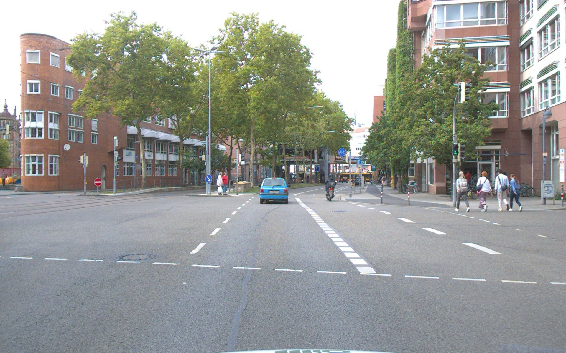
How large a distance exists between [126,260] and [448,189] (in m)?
35.4

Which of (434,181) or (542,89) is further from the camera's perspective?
(434,181)

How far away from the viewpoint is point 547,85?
32.6 meters

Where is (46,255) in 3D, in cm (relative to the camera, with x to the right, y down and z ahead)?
(-451, 146, 891)

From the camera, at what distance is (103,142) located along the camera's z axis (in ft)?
221

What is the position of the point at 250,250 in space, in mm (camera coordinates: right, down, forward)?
(-742, 1464, 9443)

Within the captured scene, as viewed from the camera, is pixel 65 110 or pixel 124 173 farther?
pixel 124 173

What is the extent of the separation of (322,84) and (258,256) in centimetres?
4817

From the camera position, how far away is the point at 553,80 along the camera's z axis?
3438 cm

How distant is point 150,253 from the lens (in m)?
8.89

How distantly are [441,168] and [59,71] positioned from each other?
45962mm

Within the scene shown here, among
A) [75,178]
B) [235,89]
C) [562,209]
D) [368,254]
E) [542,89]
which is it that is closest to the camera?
[368,254]

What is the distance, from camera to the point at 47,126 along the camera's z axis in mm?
56073

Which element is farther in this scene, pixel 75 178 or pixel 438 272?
pixel 75 178

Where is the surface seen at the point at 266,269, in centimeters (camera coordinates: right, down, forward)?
(-34, 147, 766)

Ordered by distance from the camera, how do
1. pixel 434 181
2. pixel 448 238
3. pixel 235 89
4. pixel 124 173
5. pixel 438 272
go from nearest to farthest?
pixel 438 272
pixel 448 238
pixel 434 181
pixel 235 89
pixel 124 173

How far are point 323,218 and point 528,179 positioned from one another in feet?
93.6

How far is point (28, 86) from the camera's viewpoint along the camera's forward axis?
2185 inches

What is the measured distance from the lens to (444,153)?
105 feet

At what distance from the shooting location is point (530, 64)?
3621 centimetres

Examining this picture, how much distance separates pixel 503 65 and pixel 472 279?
3550cm

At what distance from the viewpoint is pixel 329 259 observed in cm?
854

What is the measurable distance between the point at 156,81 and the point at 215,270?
50.7 meters
